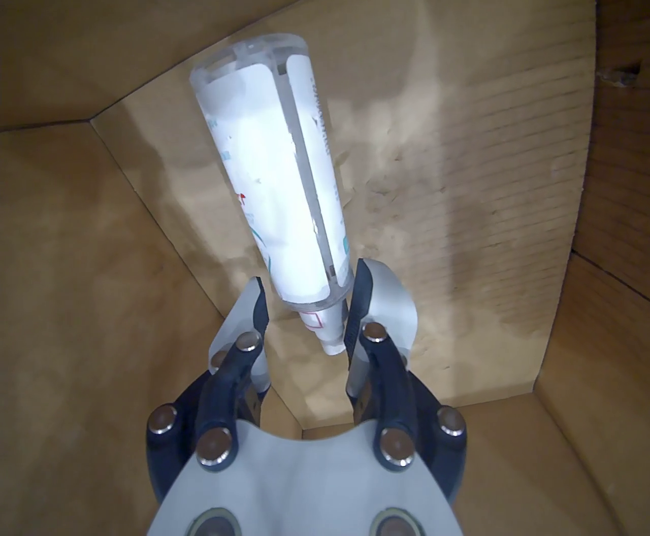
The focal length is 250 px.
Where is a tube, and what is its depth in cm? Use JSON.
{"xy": [275, 192], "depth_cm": 7.7}
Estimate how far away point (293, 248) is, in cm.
8.7
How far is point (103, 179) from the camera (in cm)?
10.8
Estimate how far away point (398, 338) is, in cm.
9.0
